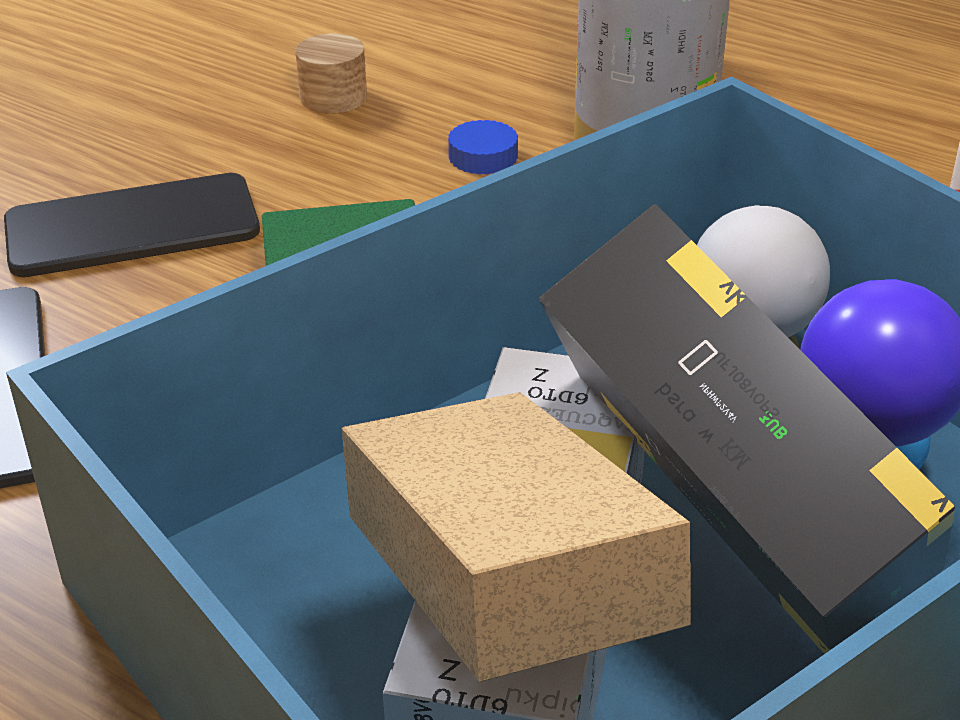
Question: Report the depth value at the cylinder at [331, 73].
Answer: About 0.962 m.

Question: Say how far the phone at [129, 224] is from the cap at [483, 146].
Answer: Roughly 0.223 m.

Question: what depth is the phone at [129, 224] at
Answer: Close to 0.860 m.

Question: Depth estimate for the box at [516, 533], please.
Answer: It's roughly 0.461 m from the lens.

